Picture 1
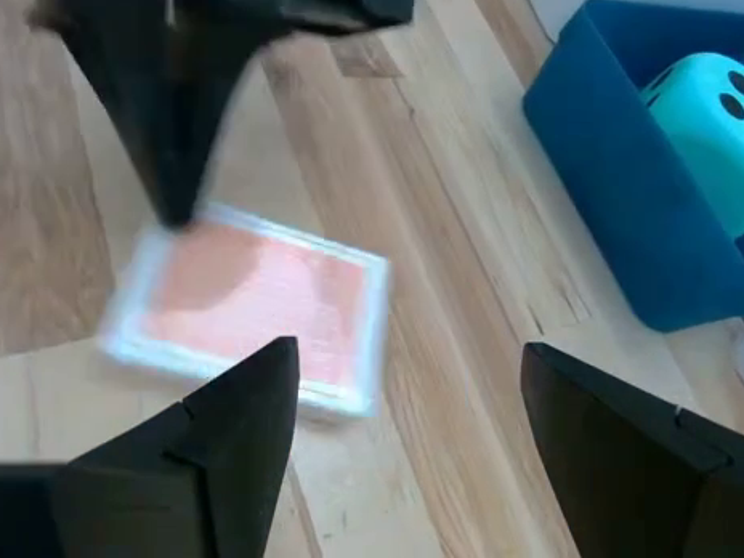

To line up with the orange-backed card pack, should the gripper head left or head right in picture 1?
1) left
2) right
1
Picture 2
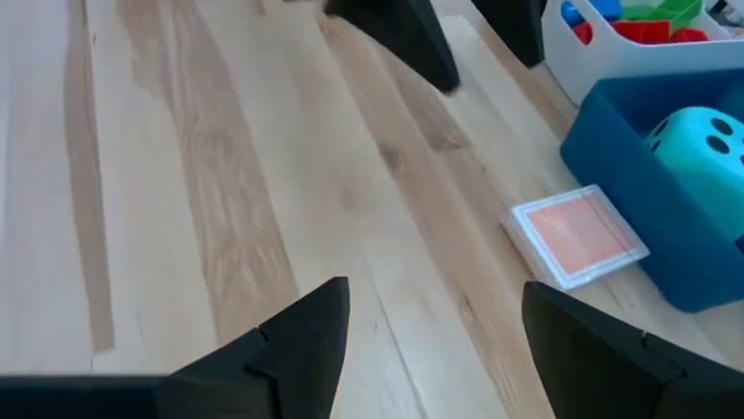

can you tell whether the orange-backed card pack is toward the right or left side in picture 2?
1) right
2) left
1
